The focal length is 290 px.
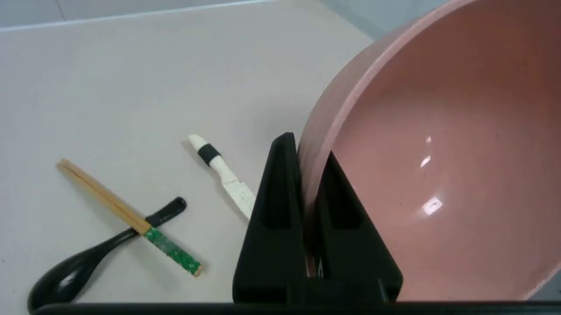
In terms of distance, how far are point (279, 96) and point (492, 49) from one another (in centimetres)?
40.3

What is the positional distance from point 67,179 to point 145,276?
160 mm

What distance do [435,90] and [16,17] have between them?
65.6 cm

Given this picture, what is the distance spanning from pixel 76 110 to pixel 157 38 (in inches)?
9.15

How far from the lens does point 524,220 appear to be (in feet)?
0.512

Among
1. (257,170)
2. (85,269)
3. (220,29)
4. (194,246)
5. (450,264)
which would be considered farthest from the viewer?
(220,29)

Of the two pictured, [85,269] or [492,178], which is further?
[85,269]

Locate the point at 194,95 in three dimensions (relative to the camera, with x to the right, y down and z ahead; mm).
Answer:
(-141, -108, 473)

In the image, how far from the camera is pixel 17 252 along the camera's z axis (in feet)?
0.945

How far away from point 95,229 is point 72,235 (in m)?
0.022

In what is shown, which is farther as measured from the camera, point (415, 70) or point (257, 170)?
point (257, 170)

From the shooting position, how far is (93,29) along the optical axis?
1.754 feet

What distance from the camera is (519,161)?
0.156m

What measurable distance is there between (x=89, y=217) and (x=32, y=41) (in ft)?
1.220

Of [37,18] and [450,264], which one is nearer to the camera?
[450,264]

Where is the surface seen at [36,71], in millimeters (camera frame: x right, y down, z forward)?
(-378, -140, 441)

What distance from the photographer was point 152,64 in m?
0.505

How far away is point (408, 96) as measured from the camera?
151mm

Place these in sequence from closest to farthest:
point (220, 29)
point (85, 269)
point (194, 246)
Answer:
1. point (85, 269)
2. point (194, 246)
3. point (220, 29)

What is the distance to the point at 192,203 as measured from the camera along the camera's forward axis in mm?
355

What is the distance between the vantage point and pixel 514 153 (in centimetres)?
15.6

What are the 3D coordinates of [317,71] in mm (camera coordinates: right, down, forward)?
(79, -186, 593)

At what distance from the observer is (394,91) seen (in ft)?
0.479
